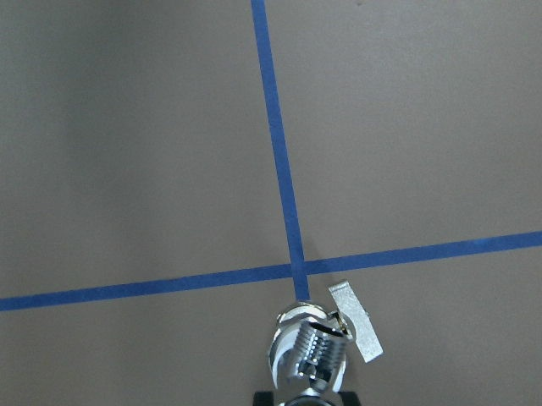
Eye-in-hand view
As the crow flies, the surface at x=514, y=169 to the surface at x=96, y=201 is 305 mm.
Comparing how far the surface at x=514, y=169 and the shiny threaded chrome pipe fitting at x=312, y=353 are from the camera, the nearer is the shiny threaded chrome pipe fitting at x=312, y=353.
The picture puts the surface at x=395, y=189 at a depth of 277 mm.
In this image, the depth of the surface at x=533, y=315 is roughly 263 mm.
The estimated depth of the surface at x=96, y=201 from the camera is 300 mm.
The surface at x=316, y=282 sits 280 mm from the camera.
